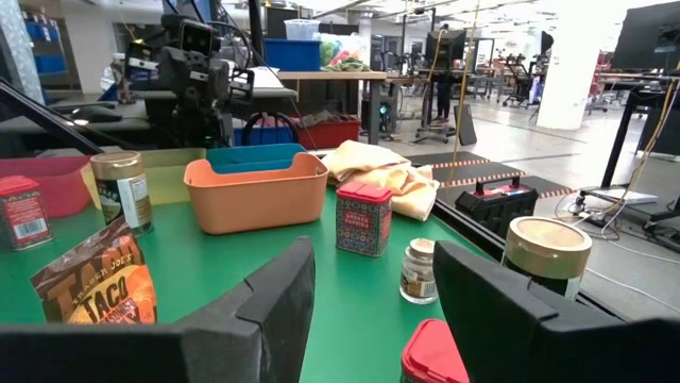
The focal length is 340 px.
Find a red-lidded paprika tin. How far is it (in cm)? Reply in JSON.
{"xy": [24, 228], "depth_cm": 43.4}
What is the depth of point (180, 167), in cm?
56.6
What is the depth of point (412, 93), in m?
5.846
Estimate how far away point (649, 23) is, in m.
2.389
